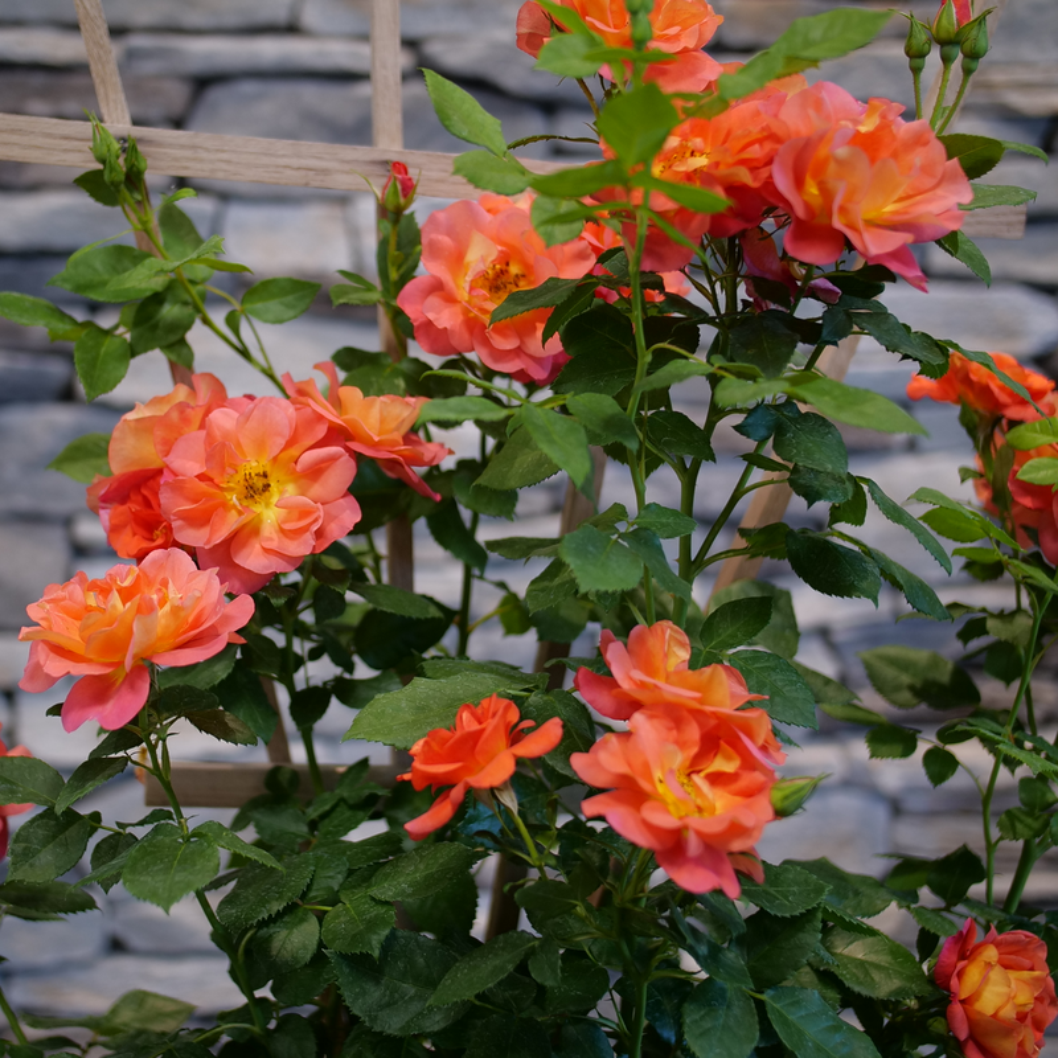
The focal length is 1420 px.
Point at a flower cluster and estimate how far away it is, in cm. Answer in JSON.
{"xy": [250, 474], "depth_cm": 49.5}
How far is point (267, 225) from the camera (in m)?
0.719
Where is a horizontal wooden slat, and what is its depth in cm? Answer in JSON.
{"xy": [242, 783], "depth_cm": 63.4}
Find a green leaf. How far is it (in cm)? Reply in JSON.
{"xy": [425, 706], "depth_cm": 46.7}
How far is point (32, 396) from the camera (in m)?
0.735
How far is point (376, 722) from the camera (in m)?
0.460
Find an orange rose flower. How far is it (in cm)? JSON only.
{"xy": [127, 632], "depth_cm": 44.3}
